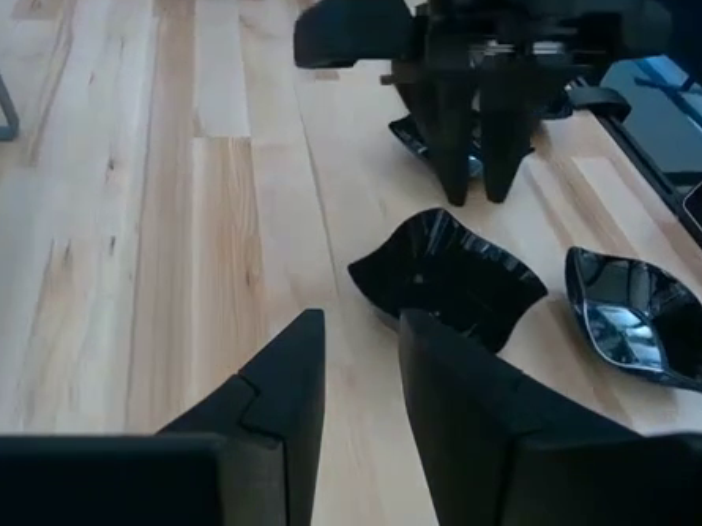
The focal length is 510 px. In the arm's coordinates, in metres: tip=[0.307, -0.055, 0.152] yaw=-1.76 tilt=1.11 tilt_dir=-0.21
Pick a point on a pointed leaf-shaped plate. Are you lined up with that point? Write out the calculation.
Pointed leaf-shaped plate: pixel (439, 272)
Spot straight below the gripper: below the image
Error right in the image: about 0.069 m
Error up in the image: about 0.146 m
Image right, in the arm's axes = (cos(yaw), sin(yaw)) = (cos(-1.76), sin(-1.76)) = (-0.188, -0.982)
Image up, in the arm's axes = (-sin(yaw), cos(yaw)) = (0.982, -0.188)
Move = error right * image right + error up * image up = 0.069 * (-0.188, -0.982) + 0.146 * (0.982, -0.188) = (0.130, -0.095) m
Target = tip + move = (0.307, -0.055) + (0.130, -0.095) = (0.437, -0.150) m
Length of the move = sqrt(0.130^2 + (-0.095)^2) = 0.161 m
Lined up (within 0.02 m)? 0.161 >= 0.02, so no
